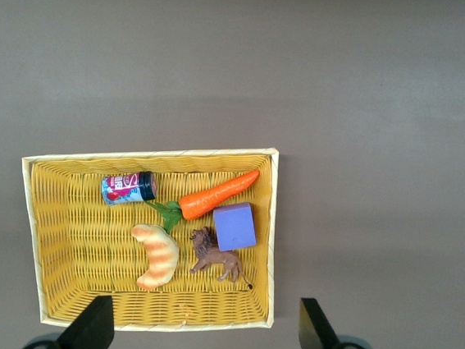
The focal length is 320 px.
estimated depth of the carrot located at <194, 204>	50.4 centimeters
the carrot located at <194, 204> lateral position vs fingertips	4.3 centimeters left
